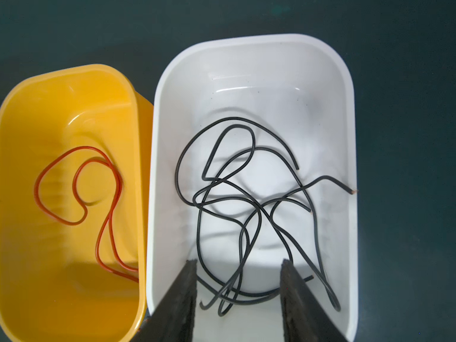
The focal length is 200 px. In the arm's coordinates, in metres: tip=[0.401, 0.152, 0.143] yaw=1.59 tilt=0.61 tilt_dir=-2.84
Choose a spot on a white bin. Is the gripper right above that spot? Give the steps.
White bin: at (251, 39)
Spot straight below the gripper: (255, 223)
Gap right in the image ≈ 0.002 m
Gap up in the image ≈ 0.159 m
Image right, in the arm's axes = (cos(yaw), sin(yaw)) = (cos(1.59), sin(1.59)) = (-0.019, 1.000)
Image up, in the arm's axes = (-sin(yaw), cos(yaw)) = (-1.000, -0.019)
Move = gap right × image right + gap up × image up = 0.002 × (-0.019, 1.000) + 0.159 × (-1.000, -0.019) = (-0.159, -0.001) m
Goal = tip + move = (0.401, 0.152) + (-0.159, -0.001) = (0.242, 0.151) m
Distance to move = √((-0.159)² + (-0.001)²) = 0.159 m
Lined up (within 0.02 m)? 0.159 ≥ 0.02, so no
